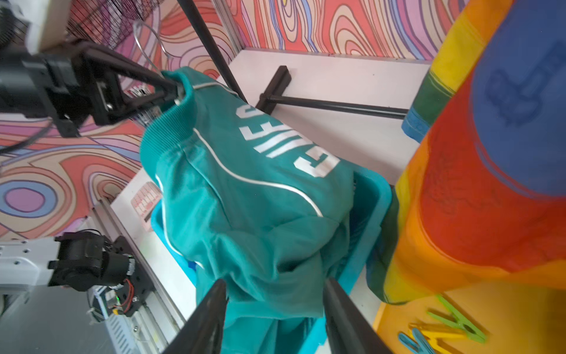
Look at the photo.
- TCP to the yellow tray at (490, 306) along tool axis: 0.094m.
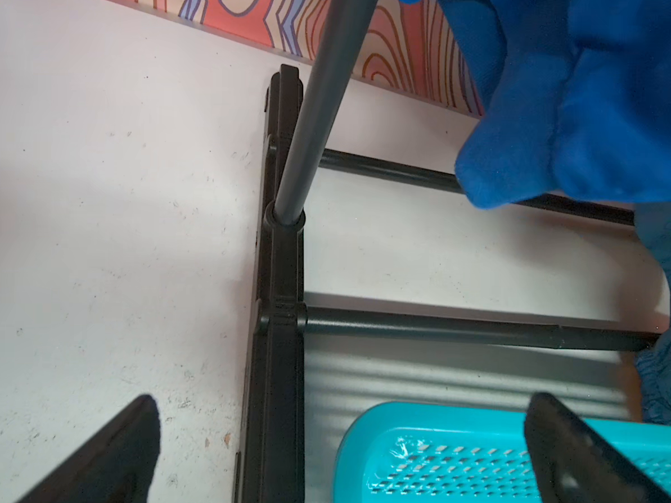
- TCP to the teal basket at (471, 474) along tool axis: 0.075m.
